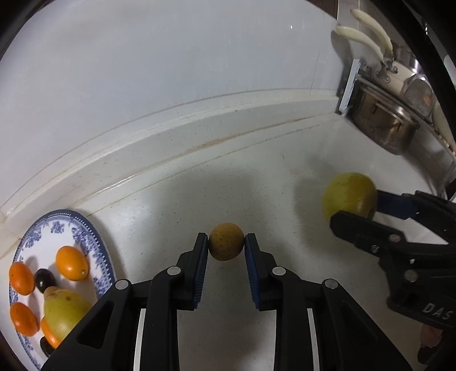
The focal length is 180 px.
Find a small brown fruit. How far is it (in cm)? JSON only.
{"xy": [227, 241], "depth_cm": 11.0}
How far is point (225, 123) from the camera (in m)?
0.22
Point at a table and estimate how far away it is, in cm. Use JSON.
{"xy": [285, 171], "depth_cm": 20.1}
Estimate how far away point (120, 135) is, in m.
0.16
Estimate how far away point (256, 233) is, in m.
0.15
